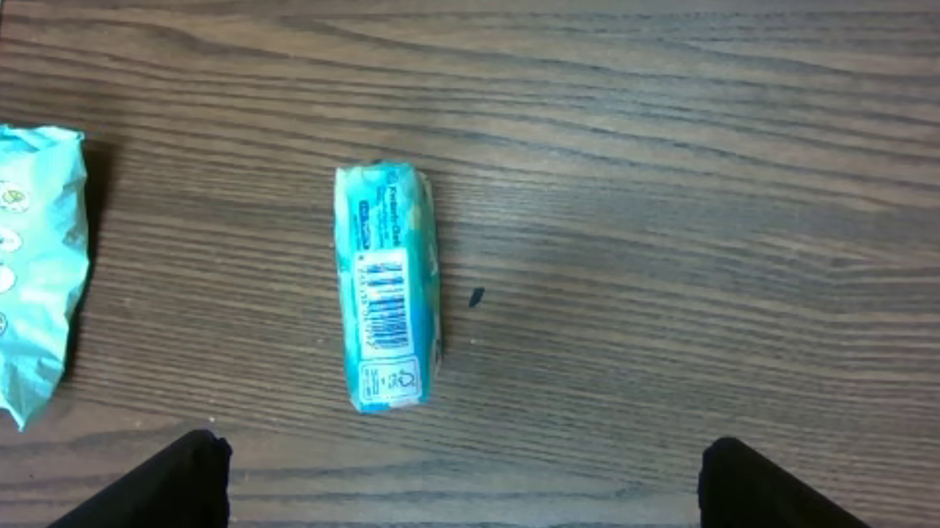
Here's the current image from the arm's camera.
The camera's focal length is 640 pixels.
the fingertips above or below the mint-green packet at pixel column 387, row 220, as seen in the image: below
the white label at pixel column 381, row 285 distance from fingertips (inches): 4
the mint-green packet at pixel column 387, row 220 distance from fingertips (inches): 4
